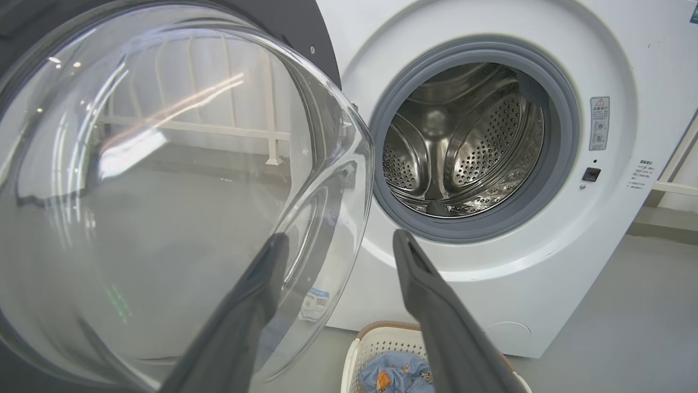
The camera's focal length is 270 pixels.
**Question:** distance camera the basket at 360,352
A) 4.5 in B) 9.2 in C) 18.9 in
**Answer:** C

**Question:** Estimate the camera's range to pixel 529,181.
A) 17.4 in B) 38.0 in C) 82.7 in
**Answer:** A

**Question:** Range to pixel 455,365?
A) 1.2 in B) 2.4 in
**Answer:** B

